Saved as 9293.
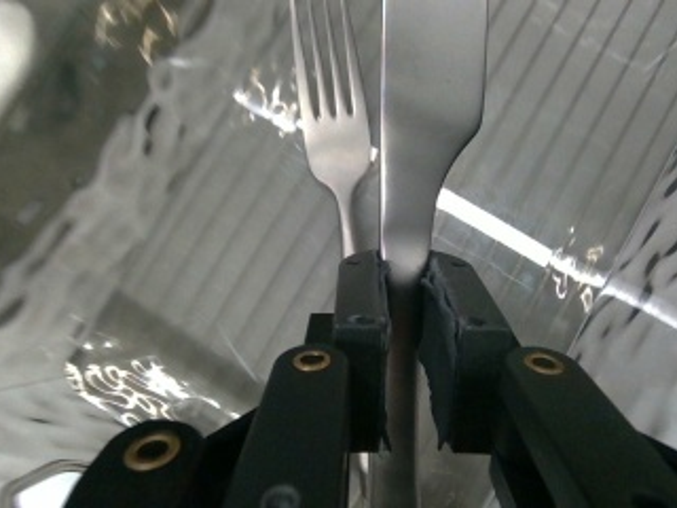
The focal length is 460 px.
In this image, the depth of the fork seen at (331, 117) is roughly 0.17 m.
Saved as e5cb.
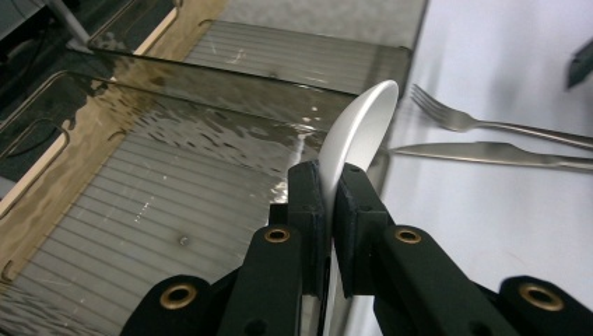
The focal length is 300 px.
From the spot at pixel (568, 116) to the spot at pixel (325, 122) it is 0.21 m.
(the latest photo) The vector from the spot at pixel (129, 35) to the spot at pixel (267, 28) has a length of 0.15 m.
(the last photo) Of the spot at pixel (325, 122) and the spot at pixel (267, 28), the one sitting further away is the spot at pixel (267, 28).
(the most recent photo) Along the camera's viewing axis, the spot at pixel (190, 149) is 0.28 m out.
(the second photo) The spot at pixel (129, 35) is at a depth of 0.31 m.
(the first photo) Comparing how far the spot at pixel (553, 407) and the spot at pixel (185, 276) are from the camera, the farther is the spot at pixel (185, 276).
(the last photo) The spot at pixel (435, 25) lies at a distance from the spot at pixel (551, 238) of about 0.24 m.
